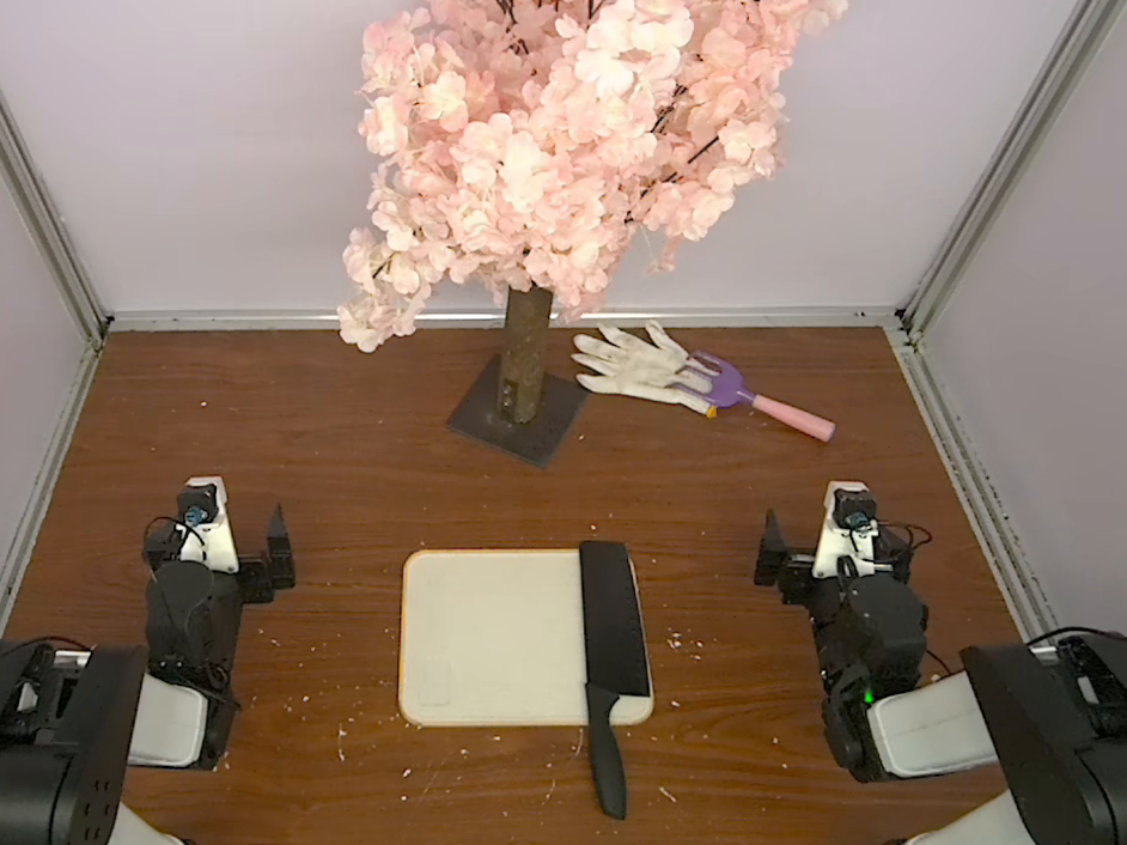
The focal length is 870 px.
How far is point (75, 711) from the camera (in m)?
0.491
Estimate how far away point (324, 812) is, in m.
0.828
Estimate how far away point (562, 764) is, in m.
0.847
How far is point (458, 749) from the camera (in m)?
0.857
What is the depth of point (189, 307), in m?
1.302
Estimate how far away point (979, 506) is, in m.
1.064
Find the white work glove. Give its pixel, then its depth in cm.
(610, 358), 118.7 cm
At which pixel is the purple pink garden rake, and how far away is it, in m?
(729, 389), 1.136 m
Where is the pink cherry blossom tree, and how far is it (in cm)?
(544, 108), 61.7 cm
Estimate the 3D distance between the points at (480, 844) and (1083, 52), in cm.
102.0
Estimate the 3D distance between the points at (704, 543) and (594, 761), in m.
0.294
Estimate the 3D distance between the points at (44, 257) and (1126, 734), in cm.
119.3
